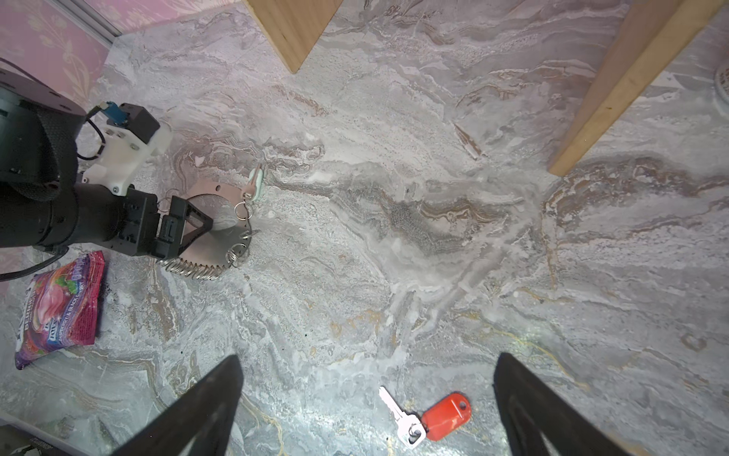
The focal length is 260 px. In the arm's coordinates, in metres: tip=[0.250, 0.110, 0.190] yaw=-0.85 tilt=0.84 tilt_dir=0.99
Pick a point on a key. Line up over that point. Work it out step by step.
Key: at (411, 431)
Spot straight below the gripper: (414, 335)
Error right in the picture ~ -0.008 m
Error up in the picture ~ -0.077 m
Picture right, in the arm's axes = (cos(yaw), sin(yaw)) = (cos(-0.85), sin(-0.85)) = (0.660, -0.751)
Picture up, in the arm's axes = (-sin(yaw), cos(yaw)) = (0.751, 0.660)
Move = error right * picture right + error up * picture up = -0.008 * (0.660, -0.751) + (-0.077) * (0.751, 0.660) = (-0.063, -0.045) m
New position = tip + move = (0.250, 0.110) + (-0.063, -0.045) = (0.187, 0.065) m
Distance to move = sqrt((-0.063)**2 + (-0.045)**2) = 0.077 m
Lined up before the move (within 0.02 m)? 0.077 >= 0.02, so no
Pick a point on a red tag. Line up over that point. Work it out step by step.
Red tag: at (449, 414)
Spot straight below the gripper: (414, 335)
Error right in the picture ~ 0.027 m
Error up in the picture ~ -0.061 m
Picture right, in the arm's axes = (cos(yaw), sin(yaw)) = (cos(-0.85), sin(-0.85)) = (0.660, -0.751)
Picture up, in the arm's axes = (-sin(yaw), cos(yaw)) = (0.751, 0.660)
Move = error right * picture right + error up * picture up = 0.027 * (0.660, -0.751) + (-0.061) * (0.751, 0.660) = (-0.028, -0.061) m
New position = tip + move = (0.250, 0.110) + (-0.028, -0.061) = (0.222, 0.049) m
Distance to move = sqrt((-0.028)**2 + (-0.061)**2) = 0.067 m
Lined up before the move (within 0.02 m)? 0.067 >= 0.02, so no
